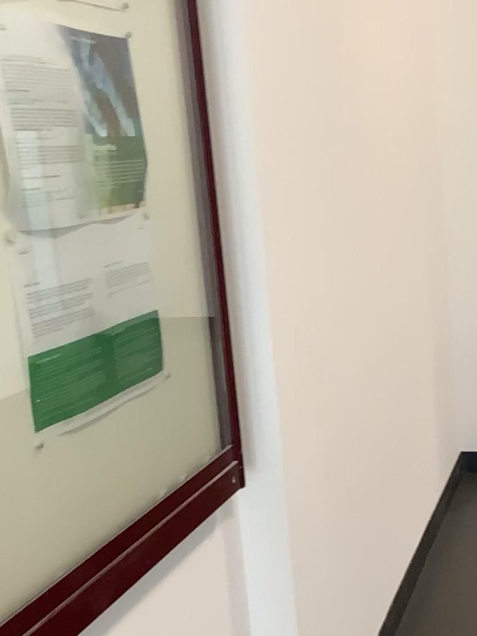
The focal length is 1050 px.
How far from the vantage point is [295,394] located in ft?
7.58

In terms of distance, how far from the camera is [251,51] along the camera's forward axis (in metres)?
2.10

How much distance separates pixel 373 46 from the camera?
317cm

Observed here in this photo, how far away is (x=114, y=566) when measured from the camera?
162 cm

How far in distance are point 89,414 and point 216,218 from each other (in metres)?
0.59

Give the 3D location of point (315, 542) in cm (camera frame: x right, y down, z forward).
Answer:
(18, 52, 240)

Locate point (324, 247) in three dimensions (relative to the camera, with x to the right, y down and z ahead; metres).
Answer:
(0.21, -0.17, 2.57)

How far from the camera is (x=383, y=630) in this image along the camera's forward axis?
301 centimetres

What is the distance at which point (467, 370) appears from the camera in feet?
14.2

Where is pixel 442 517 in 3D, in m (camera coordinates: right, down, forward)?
(0.77, 0.76, 3.90)

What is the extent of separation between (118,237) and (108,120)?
189 mm

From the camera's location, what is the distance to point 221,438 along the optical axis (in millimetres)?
2091

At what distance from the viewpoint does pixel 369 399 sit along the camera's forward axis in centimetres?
295

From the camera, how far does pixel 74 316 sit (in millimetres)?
1594
